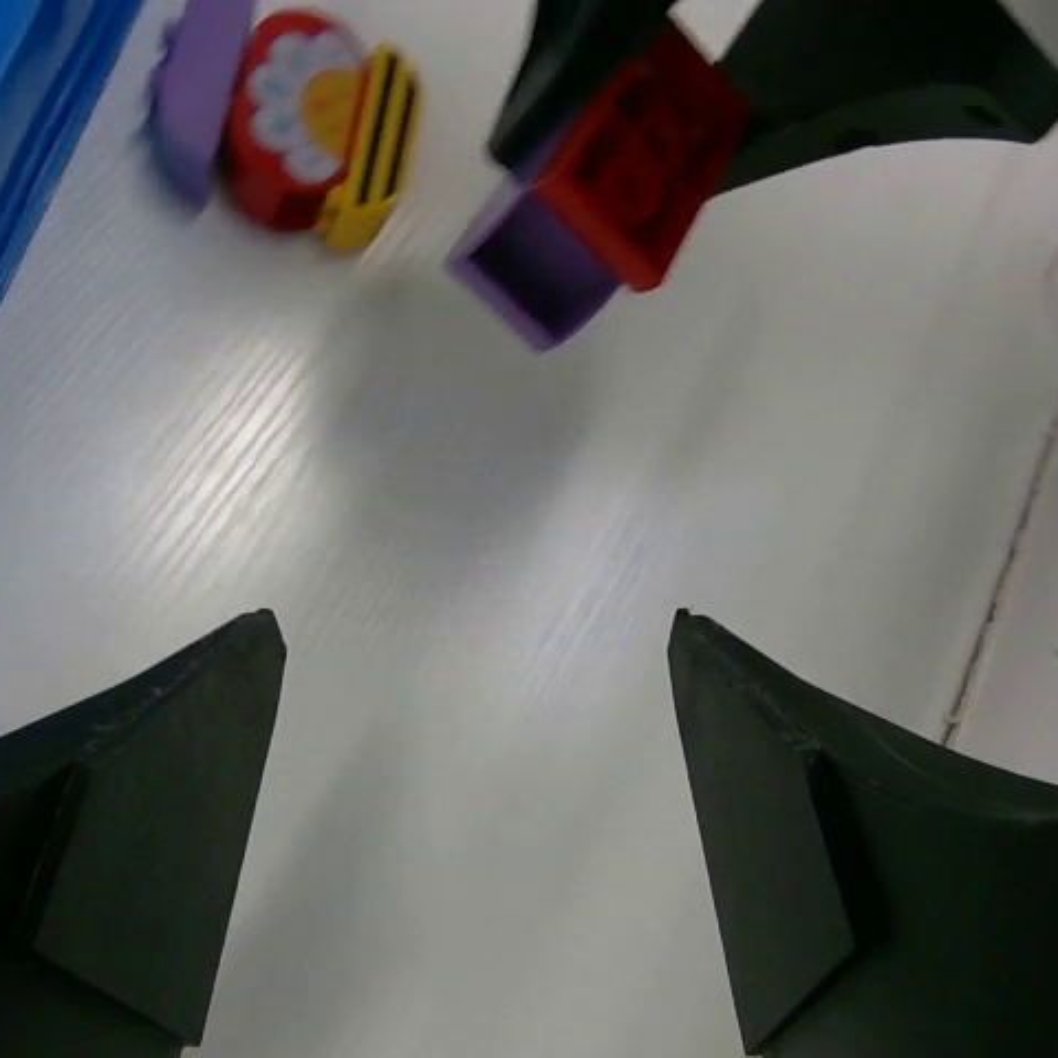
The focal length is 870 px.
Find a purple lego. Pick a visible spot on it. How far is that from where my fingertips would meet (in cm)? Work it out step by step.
Where the fingertips would meet: at (471, 637), depth ~ 14.9 cm
Purple lego: at (190, 87), depth ~ 25.9 cm
Ahead = object depth - fingertip depth = 25.9 - 14.9 = 11.0 cm
Right of the fingertips ~ -9.0 cm
Down from the fingertips ~ -15.3 cm
Straight-line distance = sqrt(ahead**2 + right**2 + down**2) = sqrt(11.0**2 + (-9.0)**2 + (-15.3)**2) = 20.9 cm
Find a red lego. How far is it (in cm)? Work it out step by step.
Position in the image: (638, 166)
Edges: (594, 102), (703, 202)
Apparent span = sqrt((703 - 594)**2 + (202 - 102)**2) = 148 px
Real span ~ 3.3 cm
Distance = focal length * real span / apparent span = 870 * 3.3 / 148 = 19.4 cm
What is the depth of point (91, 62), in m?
0.270
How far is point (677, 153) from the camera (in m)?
0.192
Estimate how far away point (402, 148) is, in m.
0.285
